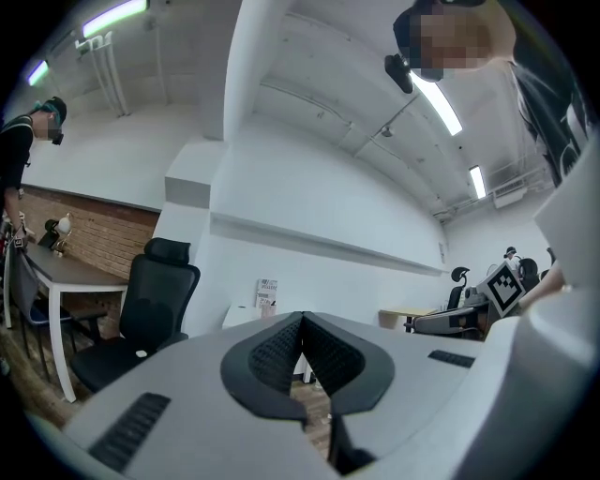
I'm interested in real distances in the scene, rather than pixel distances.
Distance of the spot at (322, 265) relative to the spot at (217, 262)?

~1.04 m

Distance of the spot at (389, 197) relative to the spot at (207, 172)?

~2.73 m

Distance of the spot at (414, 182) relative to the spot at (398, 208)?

~0.93 m

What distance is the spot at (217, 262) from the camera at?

~1.13 m

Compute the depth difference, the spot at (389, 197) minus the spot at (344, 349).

~2.22 m

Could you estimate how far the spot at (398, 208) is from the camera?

~2.32 m

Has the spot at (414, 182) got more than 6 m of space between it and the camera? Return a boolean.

False

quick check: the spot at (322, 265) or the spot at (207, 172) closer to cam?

The spot at (207, 172)

